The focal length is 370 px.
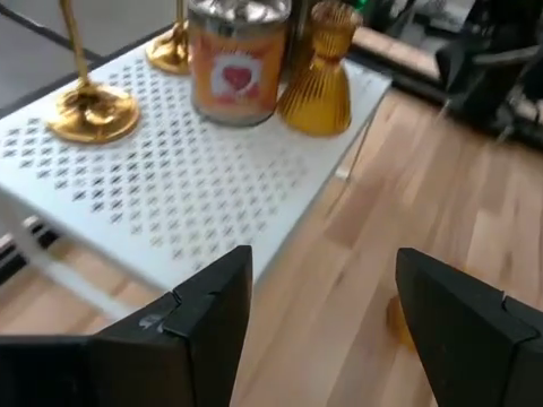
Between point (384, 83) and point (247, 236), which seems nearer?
point (247, 236)

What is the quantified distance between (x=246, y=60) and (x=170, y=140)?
87 millimetres

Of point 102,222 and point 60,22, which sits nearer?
point 102,222

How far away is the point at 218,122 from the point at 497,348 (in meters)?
0.280

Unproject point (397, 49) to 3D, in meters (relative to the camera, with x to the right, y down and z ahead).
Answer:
(0.266, -0.326, 0.756)

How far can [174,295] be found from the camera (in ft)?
0.248

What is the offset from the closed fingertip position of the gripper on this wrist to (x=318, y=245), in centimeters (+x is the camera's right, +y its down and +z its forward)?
(4.0, 3.1, 32.9)

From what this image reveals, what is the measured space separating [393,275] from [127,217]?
307 millimetres

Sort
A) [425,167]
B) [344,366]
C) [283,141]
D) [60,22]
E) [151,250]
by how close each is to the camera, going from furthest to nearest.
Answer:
1. [60,22]
2. [425,167]
3. [344,366]
4. [283,141]
5. [151,250]

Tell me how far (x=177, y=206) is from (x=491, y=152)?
554mm

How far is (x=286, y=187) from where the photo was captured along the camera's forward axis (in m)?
0.283

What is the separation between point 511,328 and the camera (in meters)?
0.059

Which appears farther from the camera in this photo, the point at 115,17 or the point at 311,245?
the point at 115,17

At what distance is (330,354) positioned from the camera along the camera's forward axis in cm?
36.0

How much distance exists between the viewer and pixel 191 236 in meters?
0.244

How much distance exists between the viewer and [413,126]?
0.609 metres

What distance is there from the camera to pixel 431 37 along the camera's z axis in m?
2.456

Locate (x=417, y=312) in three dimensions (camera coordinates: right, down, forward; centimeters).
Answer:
(3.7, 2.7, 8.9)

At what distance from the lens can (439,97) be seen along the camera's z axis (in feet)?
2.127

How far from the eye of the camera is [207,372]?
2.73 inches

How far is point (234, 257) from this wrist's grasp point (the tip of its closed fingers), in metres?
0.029

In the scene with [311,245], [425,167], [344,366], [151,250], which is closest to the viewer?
[151,250]

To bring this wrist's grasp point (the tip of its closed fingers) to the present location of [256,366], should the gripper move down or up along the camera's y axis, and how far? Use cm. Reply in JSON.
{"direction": "down", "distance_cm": 13.5}

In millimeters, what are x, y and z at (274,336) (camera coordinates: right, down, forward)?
(3, 133, 366)

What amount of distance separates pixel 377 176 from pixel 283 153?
0.261 m

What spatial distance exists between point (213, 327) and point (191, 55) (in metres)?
0.258

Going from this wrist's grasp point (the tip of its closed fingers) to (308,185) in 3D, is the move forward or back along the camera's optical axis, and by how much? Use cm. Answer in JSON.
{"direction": "forward", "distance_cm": 17.8}
